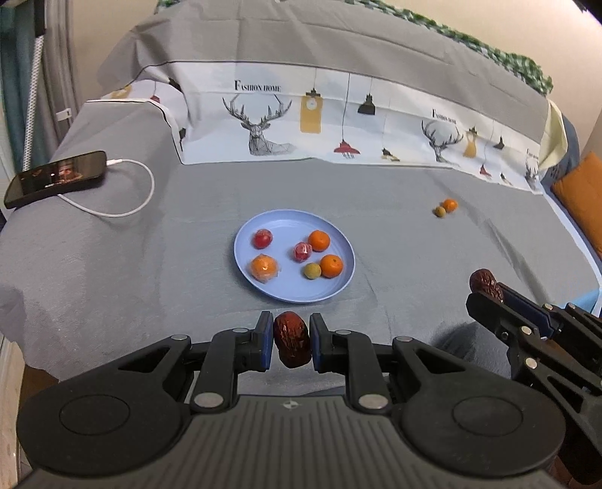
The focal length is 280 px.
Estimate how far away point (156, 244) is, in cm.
40.6
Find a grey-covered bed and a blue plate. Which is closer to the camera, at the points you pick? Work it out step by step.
Grey-covered bed: at (112, 263), depth ≈ 28.6 cm
Blue plate: at (263, 289), depth ≈ 39.6 cm
Compare the depths: 28.6 < 39.6
Closer to the camera: grey-covered bed
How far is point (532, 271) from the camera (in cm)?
52.8
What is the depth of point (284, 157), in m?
0.679
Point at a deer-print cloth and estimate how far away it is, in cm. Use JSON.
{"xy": [338, 124], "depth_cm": 75.5}
